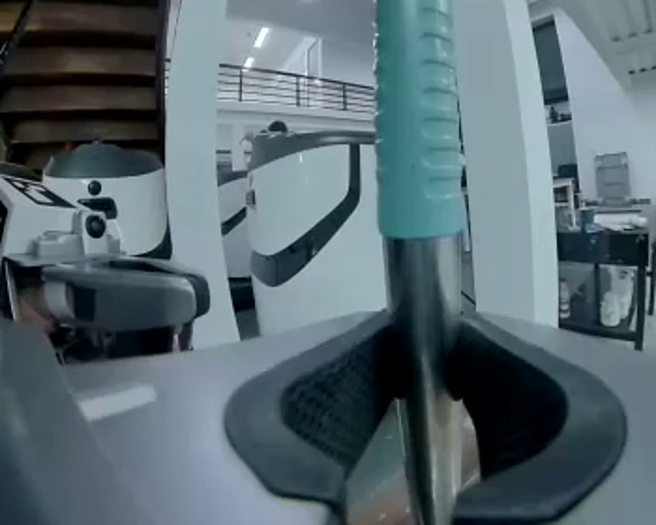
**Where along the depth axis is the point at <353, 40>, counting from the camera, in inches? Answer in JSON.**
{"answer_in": 229.1}

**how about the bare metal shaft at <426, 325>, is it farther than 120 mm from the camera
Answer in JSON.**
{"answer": false}

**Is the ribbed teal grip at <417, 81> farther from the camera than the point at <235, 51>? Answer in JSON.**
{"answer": false}

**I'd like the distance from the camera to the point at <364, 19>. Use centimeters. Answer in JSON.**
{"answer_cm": 520.4}

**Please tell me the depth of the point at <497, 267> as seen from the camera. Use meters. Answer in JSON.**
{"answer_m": 0.844}

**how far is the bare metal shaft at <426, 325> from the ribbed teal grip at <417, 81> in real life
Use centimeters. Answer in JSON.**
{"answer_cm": 7.3}

